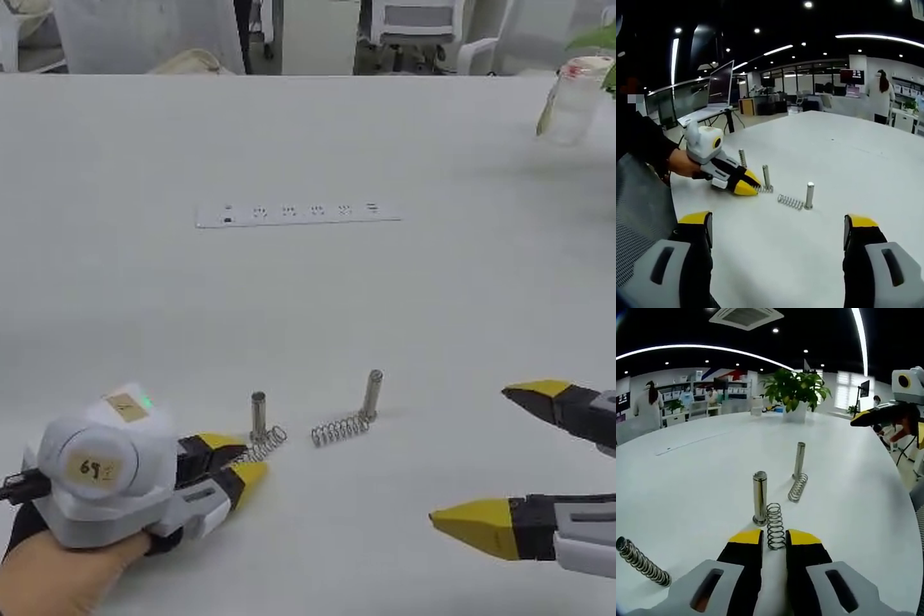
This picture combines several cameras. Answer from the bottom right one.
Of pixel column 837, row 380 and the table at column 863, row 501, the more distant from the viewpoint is pixel column 837, row 380.
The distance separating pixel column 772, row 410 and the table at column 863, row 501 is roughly 1345 mm.
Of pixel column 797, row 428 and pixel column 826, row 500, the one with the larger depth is pixel column 797, row 428.
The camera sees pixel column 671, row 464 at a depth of 242 mm.
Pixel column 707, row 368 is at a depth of 4381 mm.
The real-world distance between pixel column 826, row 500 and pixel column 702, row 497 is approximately 166 mm.
